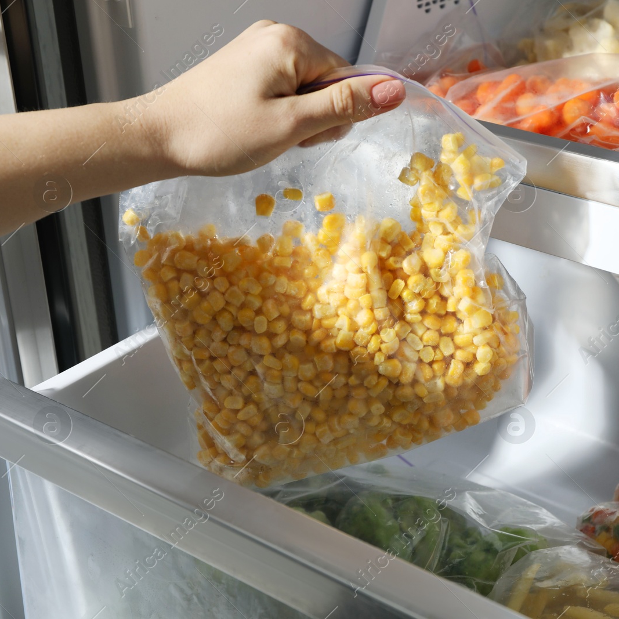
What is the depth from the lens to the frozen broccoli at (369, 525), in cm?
66.9
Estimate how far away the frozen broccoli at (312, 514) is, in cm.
67.6
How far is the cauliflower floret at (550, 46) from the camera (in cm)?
99.3
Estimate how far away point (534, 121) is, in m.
0.780
